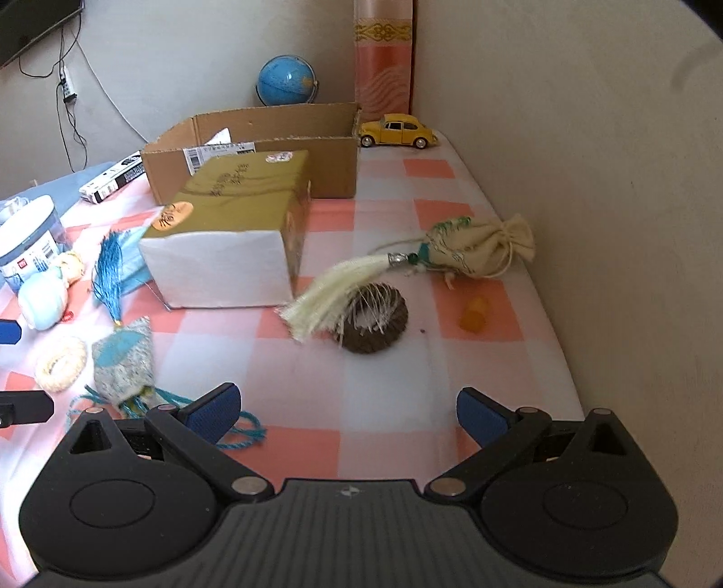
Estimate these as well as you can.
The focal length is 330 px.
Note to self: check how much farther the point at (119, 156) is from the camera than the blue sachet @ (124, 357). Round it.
~104 cm
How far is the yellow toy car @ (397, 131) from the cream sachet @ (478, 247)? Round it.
~28 cm
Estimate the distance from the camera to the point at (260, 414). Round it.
~16 cm
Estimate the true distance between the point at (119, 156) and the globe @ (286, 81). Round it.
~95 cm
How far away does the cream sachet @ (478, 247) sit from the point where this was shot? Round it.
~21 cm
